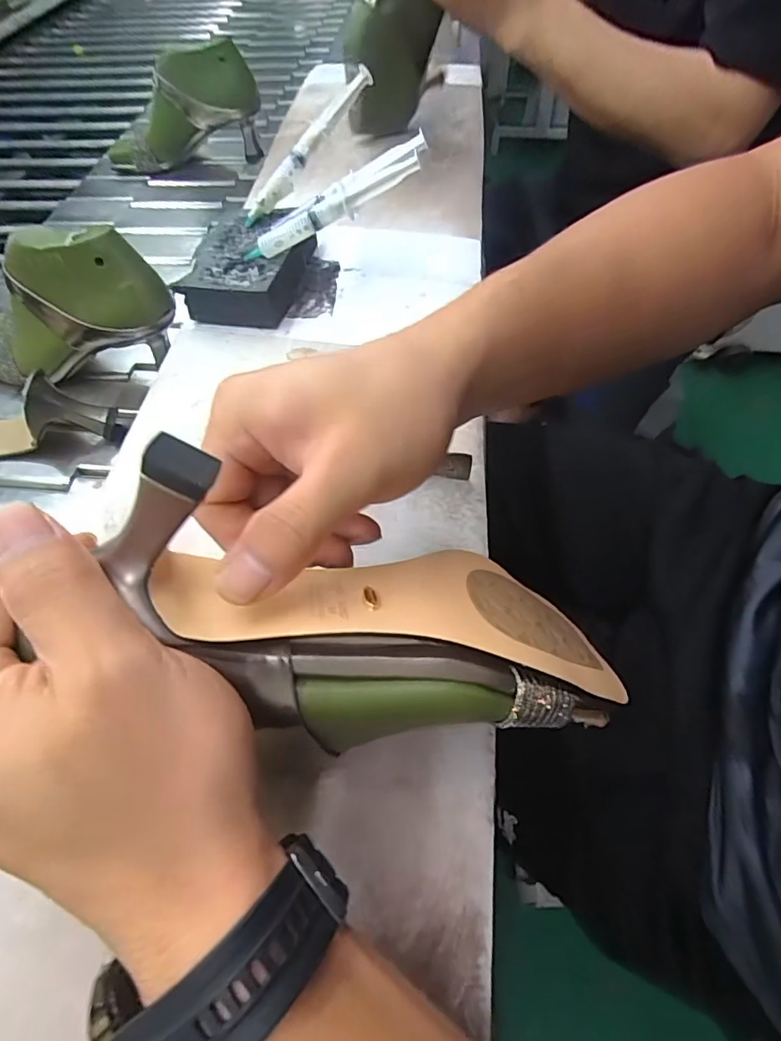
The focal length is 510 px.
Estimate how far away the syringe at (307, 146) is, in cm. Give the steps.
Edge pixels: (370, 73), (246, 225)
True size ≈ 17.0 cm
Size in pixels = √((370 - 246)² + (225 - 73)²) = 196 px
Distance = focal length · true size / size in pixels = 510 · 17.0 / 196 = 44.2 cm
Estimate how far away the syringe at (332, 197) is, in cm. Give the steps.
Edge pixels: (247, 259), (427, 143)
True size ≈ 16.6 cm
Size in pixels = √((427 - 247)² + (259 - 143)²) = 214 px
Distance = focal length · true size / size in pixels = 510 · 16.6 / 214 = 39.6 cm
